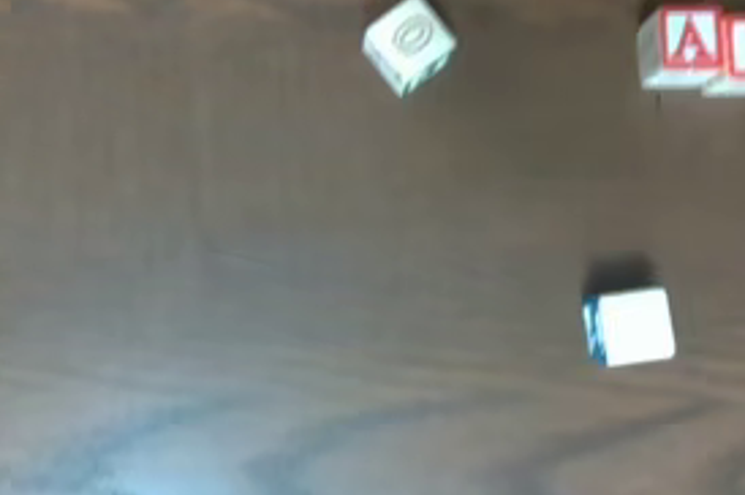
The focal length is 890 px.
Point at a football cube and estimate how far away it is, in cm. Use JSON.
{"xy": [626, 316], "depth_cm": 38.8}
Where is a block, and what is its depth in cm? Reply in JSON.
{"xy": [409, 42], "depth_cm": 39.7}
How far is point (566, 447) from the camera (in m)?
0.41
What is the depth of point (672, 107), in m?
0.43
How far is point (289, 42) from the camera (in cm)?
42.6
